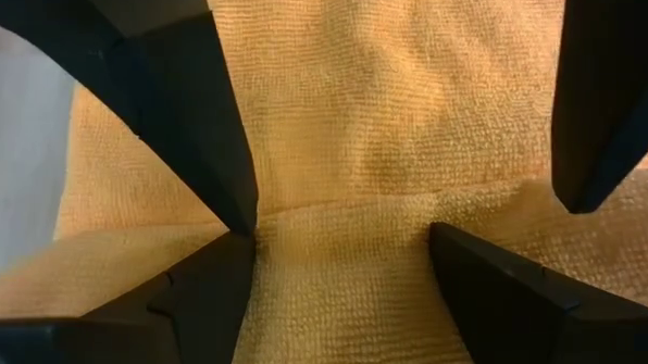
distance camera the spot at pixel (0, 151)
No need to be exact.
132 mm
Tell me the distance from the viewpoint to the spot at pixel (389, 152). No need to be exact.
119 mm
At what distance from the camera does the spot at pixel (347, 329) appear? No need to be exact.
97 mm
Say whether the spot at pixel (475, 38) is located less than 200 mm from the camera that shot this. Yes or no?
yes
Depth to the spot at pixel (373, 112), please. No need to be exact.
121 mm
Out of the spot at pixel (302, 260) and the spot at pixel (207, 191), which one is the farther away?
the spot at pixel (302, 260)
